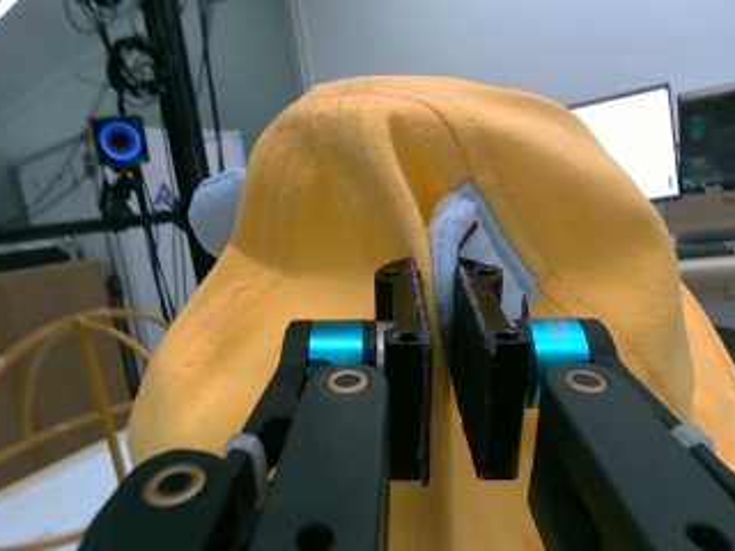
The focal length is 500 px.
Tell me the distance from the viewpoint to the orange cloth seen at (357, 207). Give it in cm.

13 centimetres.

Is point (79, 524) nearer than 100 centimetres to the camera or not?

yes

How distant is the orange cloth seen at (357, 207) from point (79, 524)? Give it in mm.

588 millimetres or so.

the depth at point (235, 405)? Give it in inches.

5 inches.

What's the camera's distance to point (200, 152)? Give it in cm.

Maybe 156 centimetres.

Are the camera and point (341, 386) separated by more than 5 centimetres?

yes

